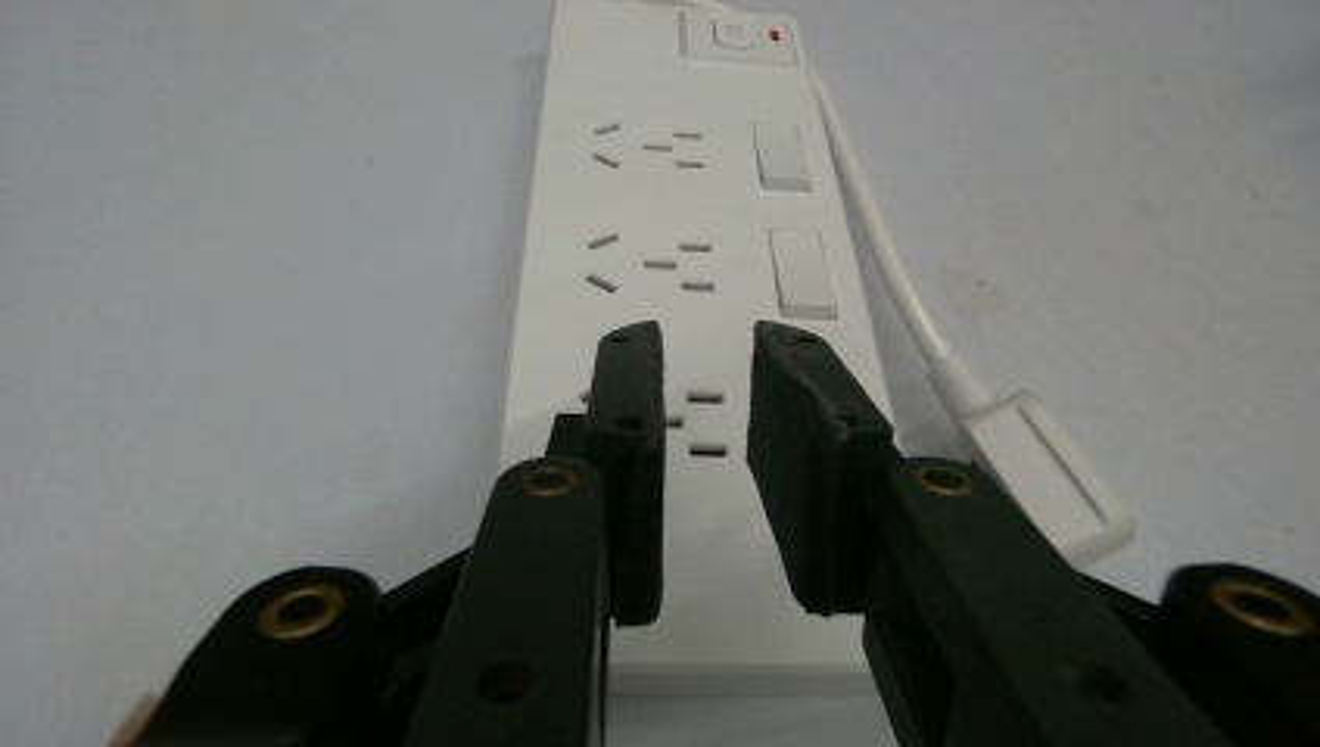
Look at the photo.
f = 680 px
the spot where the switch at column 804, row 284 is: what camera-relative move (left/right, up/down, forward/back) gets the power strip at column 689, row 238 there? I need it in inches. 1.1 in right; 0.5 in down; 0.3 in back.
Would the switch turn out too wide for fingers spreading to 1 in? No.
